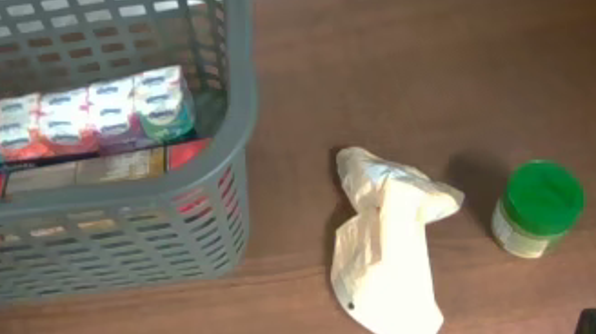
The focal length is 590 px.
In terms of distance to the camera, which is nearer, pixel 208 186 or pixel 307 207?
pixel 208 186

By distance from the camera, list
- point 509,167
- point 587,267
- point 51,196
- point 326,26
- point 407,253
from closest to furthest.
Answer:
point 51,196
point 407,253
point 587,267
point 509,167
point 326,26

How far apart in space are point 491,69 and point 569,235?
218 mm

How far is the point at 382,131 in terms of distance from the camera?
68.7cm

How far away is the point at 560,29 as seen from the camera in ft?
2.42

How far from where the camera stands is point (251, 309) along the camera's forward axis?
596mm

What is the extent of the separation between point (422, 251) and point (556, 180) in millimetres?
138

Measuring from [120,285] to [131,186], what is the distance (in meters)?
0.27

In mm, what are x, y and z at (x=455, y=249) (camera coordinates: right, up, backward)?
(157, -82, -609)

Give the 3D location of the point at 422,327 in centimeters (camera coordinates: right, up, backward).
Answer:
(11.2, -14.4, -55.0)

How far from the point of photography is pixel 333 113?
704 millimetres

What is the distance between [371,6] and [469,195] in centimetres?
29.8

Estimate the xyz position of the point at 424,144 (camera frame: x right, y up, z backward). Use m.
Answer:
(0.142, 0.027, -0.674)

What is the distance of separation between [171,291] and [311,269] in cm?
14.6

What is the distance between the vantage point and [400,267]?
53.7 centimetres

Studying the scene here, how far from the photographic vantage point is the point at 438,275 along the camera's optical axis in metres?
0.60

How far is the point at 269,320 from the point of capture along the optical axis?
0.59 m

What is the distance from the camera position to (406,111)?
0.70m

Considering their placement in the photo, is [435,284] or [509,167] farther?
[509,167]

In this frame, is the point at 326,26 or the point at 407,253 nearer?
the point at 407,253

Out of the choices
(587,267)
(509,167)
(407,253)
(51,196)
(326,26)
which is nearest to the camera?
(51,196)

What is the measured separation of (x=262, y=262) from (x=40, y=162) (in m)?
0.27

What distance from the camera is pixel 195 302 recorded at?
1.983 feet
